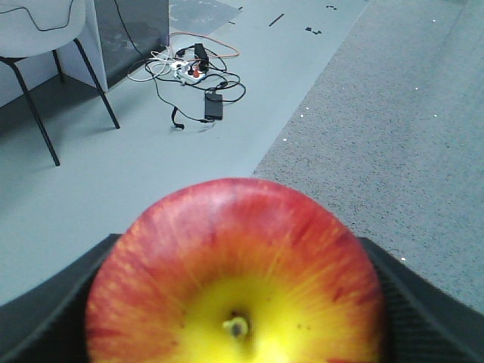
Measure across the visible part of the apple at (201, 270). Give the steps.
Physical size ≈ 6.5 cm
Opposite edges: (99, 270), (373, 270)
Size in the image = 373 - 99 = 274 px
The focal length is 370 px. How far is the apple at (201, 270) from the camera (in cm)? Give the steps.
Depth = focal length × physical size / size in the image = 370 × 6.5 / 274 = 8.8 cm
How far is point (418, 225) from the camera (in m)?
0.593
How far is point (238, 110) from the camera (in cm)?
212.9
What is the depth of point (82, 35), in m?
1.855
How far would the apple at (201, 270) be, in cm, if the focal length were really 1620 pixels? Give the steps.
Depth = focal length × physical size / size in the image = 1620 × 6.5 / 274 = 38.4 cm
